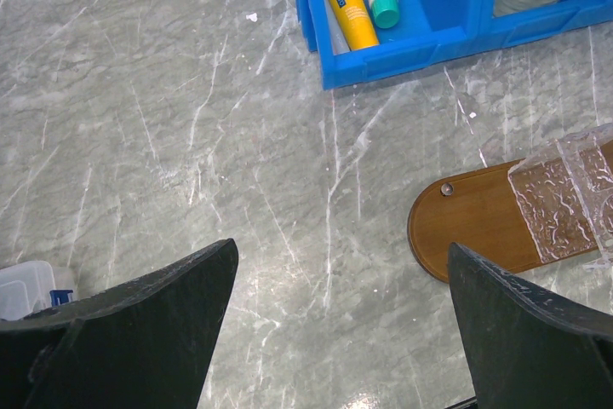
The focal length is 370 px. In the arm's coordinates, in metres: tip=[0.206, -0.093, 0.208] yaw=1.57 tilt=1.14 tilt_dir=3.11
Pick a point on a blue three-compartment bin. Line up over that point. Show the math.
Blue three-compartment bin: pixel (445, 30)
Going straight down, the gripper lands at: (331, 279)
Error right in the image ≈ 0.099 m
Error up in the image ≈ 0.227 m
Image right, in the arm's axes = (cos(yaw), sin(yaw)) = (cos(1.57), sin(1.57)) = (0.001, 1.000)
Image up, in the arm's axes = (-sin(yaw), cos(yaw)) = (-1.000, 0.001)
Move = error right × image right + error up × image up = 0.099 × (0.001, 1.000) + 0.227 × (-1.000, 0.001) = (-0.227, 0.099) m
New position = tip + move = (0.206, -0.093) + (-0.227, 0.099) = (-0.021, 0.006) m
Distance to move = √((-0.227)² + 0.099²) = 0.248 m
Lined up before moving (within 0.02 m)? 0.248 ≥ 0.02, so no
